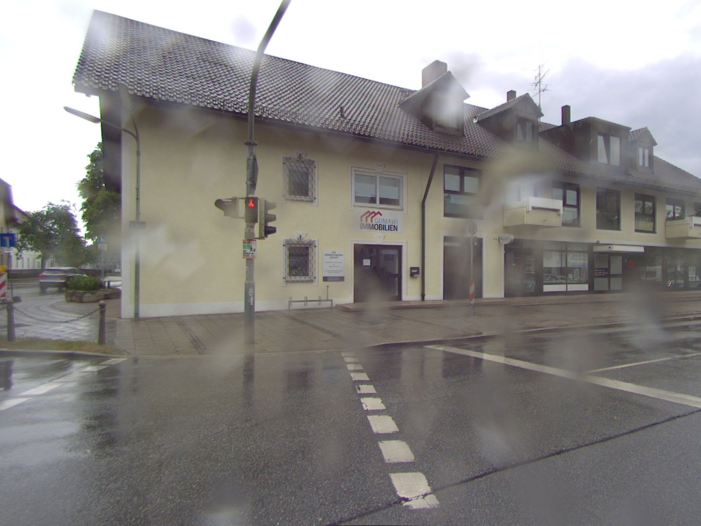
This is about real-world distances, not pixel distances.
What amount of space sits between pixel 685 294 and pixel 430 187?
17058mm

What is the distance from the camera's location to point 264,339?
47.9 feet

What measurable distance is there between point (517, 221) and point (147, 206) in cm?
1457

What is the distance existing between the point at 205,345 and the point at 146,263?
2977mm

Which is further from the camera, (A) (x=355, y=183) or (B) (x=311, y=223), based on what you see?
(A) (x=355, y=183)

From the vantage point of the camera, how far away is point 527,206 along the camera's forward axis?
18.2 m

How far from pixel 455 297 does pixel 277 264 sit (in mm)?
6103

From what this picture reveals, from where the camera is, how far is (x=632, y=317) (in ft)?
44.6

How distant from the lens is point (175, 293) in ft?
44.1

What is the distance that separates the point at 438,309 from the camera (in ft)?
46.7

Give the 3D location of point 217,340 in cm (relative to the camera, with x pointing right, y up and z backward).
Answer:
(-419, -236, -1387)

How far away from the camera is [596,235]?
22.6m

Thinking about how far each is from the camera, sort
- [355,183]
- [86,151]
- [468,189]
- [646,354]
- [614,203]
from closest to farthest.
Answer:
[646,354] → [355,183] → [468,189] → [614,203] → [86,151]

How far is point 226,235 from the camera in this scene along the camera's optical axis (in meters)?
14.1

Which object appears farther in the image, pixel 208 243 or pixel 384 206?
pixel 384 206

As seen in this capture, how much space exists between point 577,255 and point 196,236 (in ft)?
62.1

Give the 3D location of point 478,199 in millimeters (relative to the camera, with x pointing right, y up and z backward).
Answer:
(5749, 2730, -19104)

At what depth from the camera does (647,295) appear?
22071 mm

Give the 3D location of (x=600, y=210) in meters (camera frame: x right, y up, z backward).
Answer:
(14.69, 2.99, -24.64)

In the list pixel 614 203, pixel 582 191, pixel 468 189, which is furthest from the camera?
pixel 614 203

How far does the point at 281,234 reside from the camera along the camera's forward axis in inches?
588

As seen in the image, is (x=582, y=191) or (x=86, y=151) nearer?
(x=582, y=191)

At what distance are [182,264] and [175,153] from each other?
3268mm
